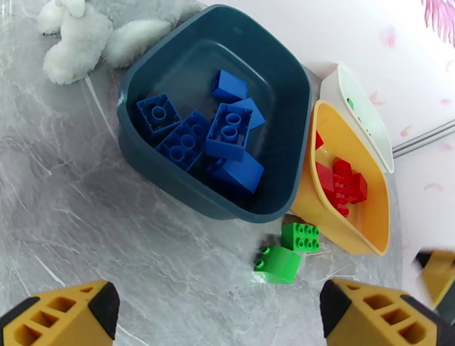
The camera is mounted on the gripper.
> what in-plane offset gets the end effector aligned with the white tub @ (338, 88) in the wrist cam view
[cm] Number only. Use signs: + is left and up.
-20.6, 6.0
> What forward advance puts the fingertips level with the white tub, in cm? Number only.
33.0
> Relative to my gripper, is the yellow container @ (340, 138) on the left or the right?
right
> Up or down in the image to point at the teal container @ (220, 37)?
up
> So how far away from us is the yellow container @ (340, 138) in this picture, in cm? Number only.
33.3
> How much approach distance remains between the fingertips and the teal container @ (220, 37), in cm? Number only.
27.9
